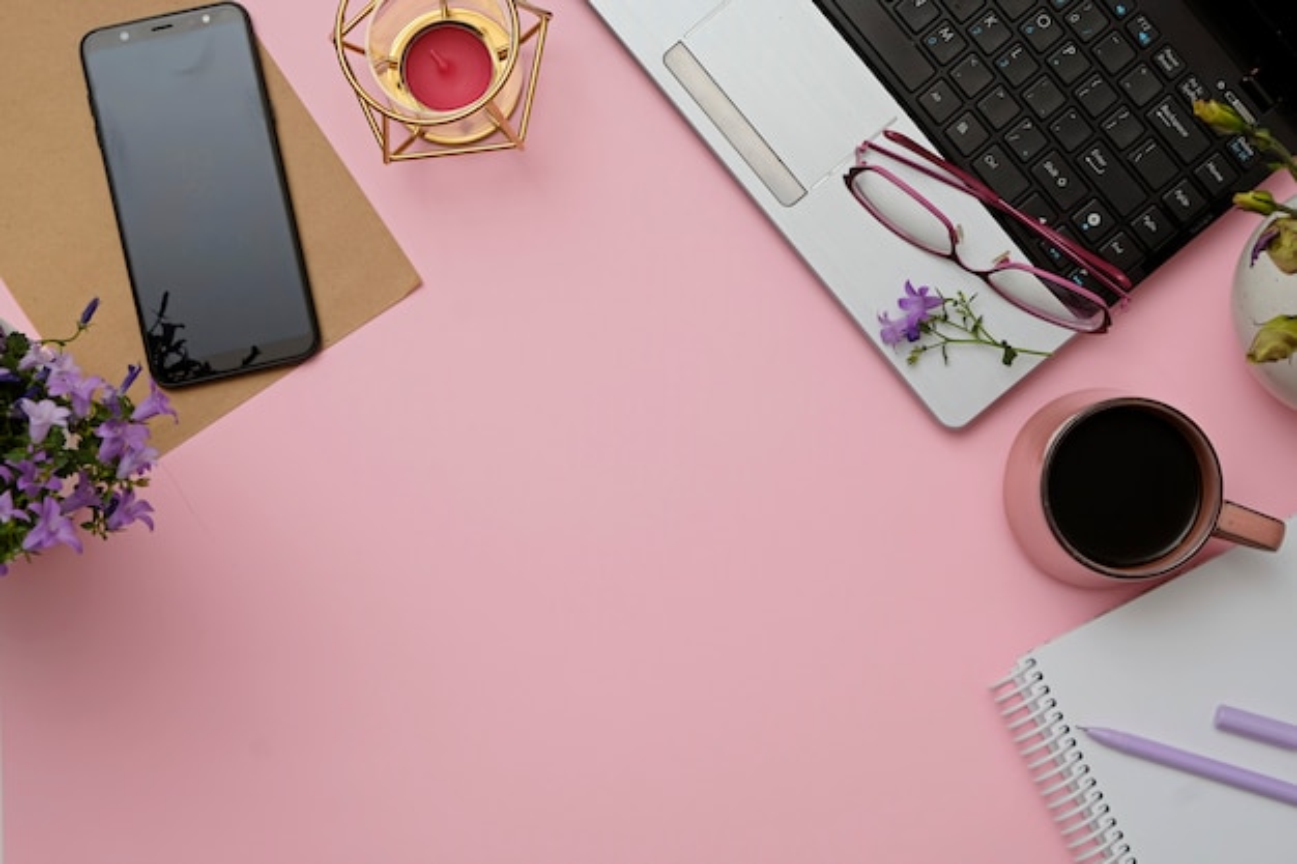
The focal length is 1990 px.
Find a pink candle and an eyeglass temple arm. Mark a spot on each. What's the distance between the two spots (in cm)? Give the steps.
Pink candle: at (448, 67), depth ≈ 87.5 cm
Eyeglass temple arm: at (999, 204), depth ≈ 85.6 cm
Offset in the image plane ≈ 24.7 cm
Depth offset = 87.5 − 85.6 = 1.9 cm
Straight-line distance = √(offset in the image plane² + depth offset²) = √(24.7² + 1.9²) = 24.8 cm
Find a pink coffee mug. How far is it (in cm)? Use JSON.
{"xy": [1119, 492], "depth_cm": 83.8}
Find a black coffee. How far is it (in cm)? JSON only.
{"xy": [1123, 485], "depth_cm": 83.8}
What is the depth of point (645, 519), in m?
0.890
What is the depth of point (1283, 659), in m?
0.869
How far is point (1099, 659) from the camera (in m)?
0.876
